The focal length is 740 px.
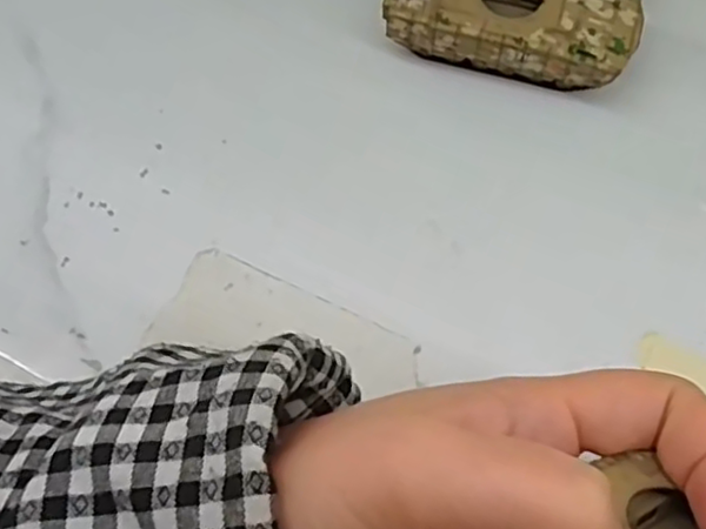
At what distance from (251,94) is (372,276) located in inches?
3.77

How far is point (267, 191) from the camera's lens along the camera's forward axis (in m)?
0.29

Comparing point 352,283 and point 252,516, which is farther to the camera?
point 352,283

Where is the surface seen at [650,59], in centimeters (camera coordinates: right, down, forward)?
(12.5, -8.5, 31.1)

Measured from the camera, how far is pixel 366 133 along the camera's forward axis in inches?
11.81

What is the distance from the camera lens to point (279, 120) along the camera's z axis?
0.30 metres

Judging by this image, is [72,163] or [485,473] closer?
[485,473]

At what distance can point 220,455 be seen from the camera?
146mm

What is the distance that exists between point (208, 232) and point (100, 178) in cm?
5.0

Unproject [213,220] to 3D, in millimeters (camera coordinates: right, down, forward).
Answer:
(-53, -16, 286)

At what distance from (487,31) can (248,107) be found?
0.10 metres

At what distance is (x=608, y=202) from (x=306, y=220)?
0.12m

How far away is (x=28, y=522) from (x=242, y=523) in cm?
4.6

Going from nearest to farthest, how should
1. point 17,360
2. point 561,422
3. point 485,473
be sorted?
1. point 485,473
2. point 561,422
3. point 17,360

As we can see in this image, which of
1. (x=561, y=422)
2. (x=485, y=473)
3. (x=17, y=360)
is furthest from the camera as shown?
(x=17, y=360)

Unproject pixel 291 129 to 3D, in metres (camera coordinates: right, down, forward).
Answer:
(-0.024, -0.053, 0.302)

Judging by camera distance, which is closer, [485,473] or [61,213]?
[485,473]

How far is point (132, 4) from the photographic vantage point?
1.093ft

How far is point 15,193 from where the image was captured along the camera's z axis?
29.5cm

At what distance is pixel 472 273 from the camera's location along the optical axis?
27.4cm

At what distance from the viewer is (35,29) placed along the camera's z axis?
0.33 meters

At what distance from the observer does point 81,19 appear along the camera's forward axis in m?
0.33

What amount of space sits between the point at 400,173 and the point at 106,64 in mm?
132
